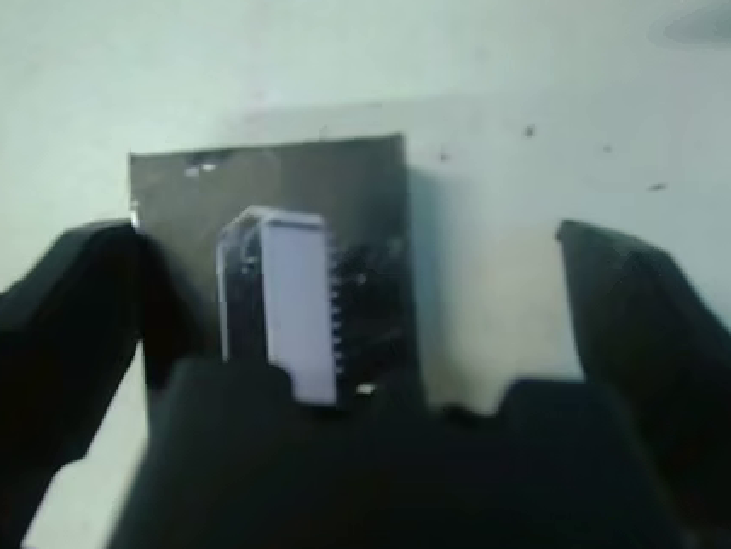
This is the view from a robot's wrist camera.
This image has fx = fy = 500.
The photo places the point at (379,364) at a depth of 3.7 in.
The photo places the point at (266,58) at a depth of 4.5 in.
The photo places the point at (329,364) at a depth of 3.6 in.
